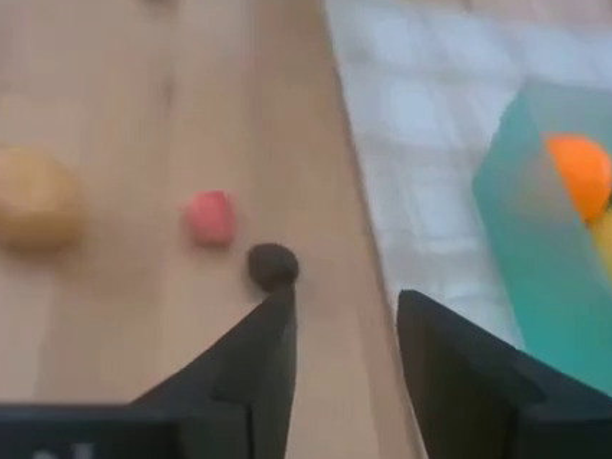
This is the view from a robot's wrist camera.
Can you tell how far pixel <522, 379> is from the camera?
roughly 2.6 in
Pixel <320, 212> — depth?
roughly 10.5 in
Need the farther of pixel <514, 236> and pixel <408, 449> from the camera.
pixel <514, 236>
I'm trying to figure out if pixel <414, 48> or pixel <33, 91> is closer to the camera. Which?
pixel <33, 91>
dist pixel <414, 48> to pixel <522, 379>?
roughly 13.0 in
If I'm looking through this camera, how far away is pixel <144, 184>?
roughly 10.0 in
